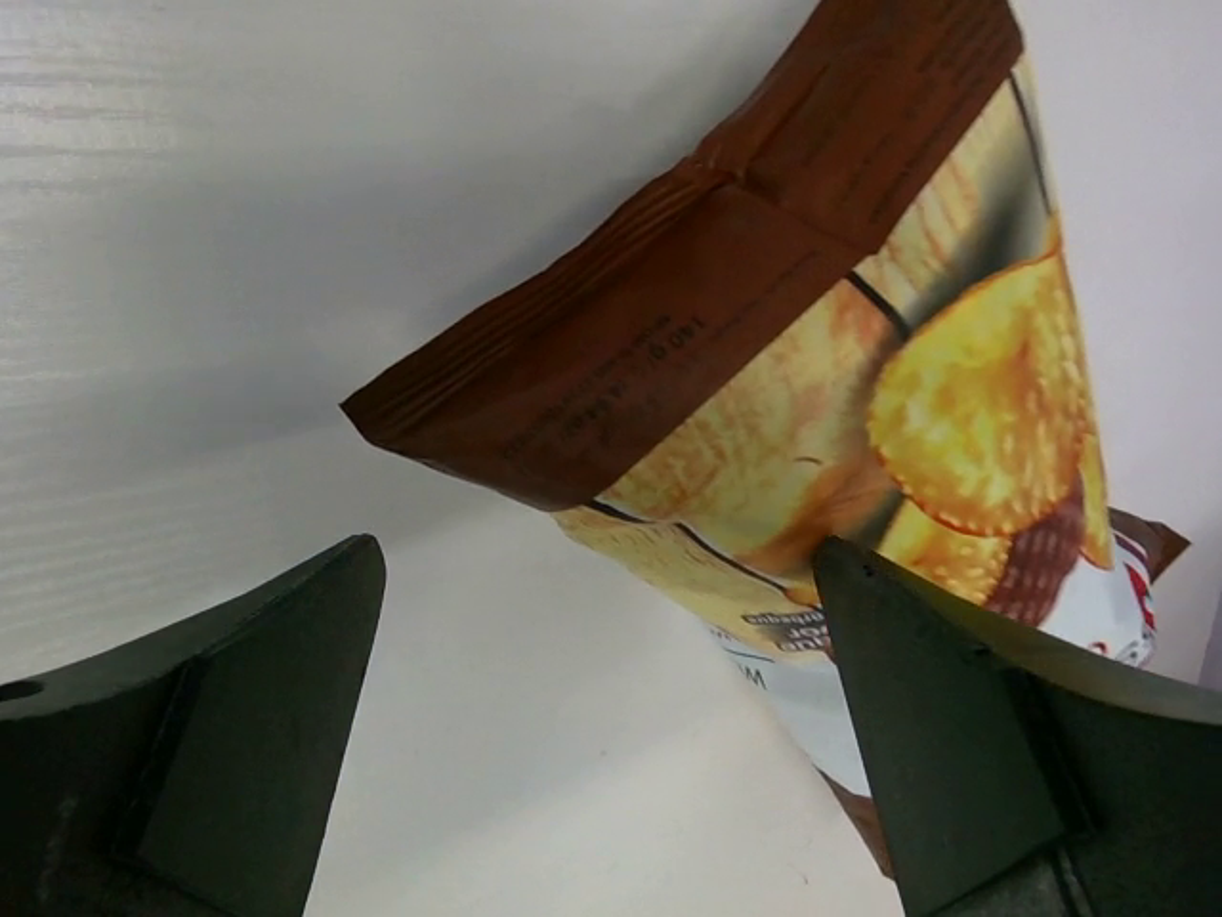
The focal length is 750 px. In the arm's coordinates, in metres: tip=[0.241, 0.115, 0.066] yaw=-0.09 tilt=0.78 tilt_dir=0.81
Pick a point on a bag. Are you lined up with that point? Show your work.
Bag: at (816, 335)
Going straight down, the gripper lands at: (599, 559)
Error right in the picture ≈ 0.034 m
Error up in the picture ≈ 0.045 m
Picture right, in the arm's axes = (cos(yaw), sin(yaw)) = (cos(-0.09), sin(-0.09)) = (0.996, -0.090)
Picture up, in the arm's axes = (-sin(yaw), cos(yaw)) = (0.090, 0.996)
Move = error right × picture right + error up × picture up = 0.034 × (0.996, -0.090) + 0.045 × (0.090, 0.996) = (0.038, 0.042) m
Target = tip + move = (0.241, 0.115) + (0.038, 0.042) = (0.279, 0.157) m
Distance to move = √(0.038² + 0.042²) = 0.057 m
Lined up (within 0.02 m)? 0.057 ≥ 0.02, so no
